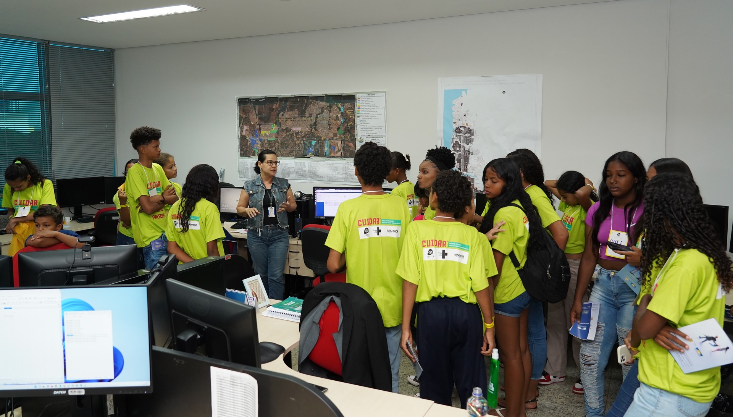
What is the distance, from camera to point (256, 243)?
13.6 ft

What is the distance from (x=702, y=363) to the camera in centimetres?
160

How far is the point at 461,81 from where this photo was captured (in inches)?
186

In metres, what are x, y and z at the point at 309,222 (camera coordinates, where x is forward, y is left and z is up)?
(4.93, 0.56, -0.14)

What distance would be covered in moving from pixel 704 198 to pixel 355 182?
10.3 ft

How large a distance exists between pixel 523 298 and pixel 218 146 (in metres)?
4.50

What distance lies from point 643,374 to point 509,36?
346cm

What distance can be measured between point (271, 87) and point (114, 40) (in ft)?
6.57

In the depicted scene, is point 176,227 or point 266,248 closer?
point 176,227

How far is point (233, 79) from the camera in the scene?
5.88 meters

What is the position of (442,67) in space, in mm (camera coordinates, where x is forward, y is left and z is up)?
(4805, -722, 1334)

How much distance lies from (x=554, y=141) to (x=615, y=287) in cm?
224

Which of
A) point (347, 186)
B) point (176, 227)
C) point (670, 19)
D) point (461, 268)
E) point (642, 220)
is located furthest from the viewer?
point (347, 186)

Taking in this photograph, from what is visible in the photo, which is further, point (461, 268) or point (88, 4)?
point (88, 4)

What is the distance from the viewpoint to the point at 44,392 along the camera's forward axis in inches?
55.6

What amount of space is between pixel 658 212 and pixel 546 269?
2.92 feet

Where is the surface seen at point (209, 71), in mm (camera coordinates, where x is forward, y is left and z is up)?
(6000, 1855, 1616)

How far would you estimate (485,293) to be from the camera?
2.27 metres

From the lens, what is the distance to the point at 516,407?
2686mm

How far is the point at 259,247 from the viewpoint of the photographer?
4152 millimetres

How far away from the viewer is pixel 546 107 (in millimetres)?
4441

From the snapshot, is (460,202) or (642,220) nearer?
(642,220)

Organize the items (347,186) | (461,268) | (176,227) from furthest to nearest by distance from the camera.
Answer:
1. (347,186)
2. (176,227)
3. (461,268)
